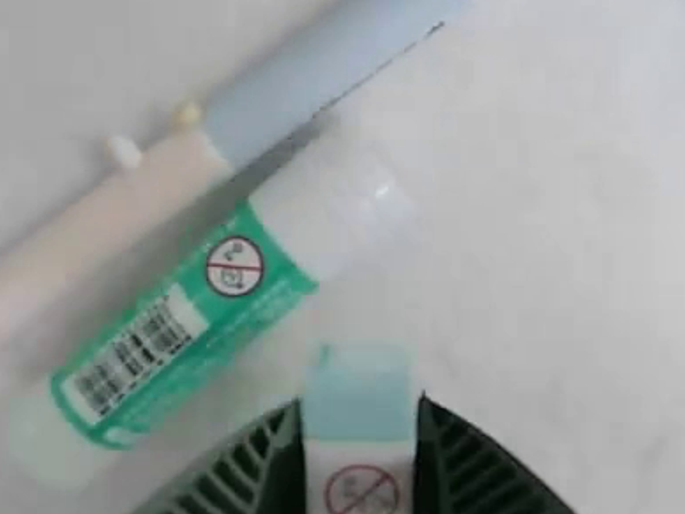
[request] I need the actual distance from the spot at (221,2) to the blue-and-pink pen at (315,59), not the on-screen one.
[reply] 19 mm
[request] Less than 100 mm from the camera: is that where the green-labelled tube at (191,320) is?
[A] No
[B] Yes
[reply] A
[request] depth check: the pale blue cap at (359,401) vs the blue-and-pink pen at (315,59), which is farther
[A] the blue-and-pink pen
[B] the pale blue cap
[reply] A
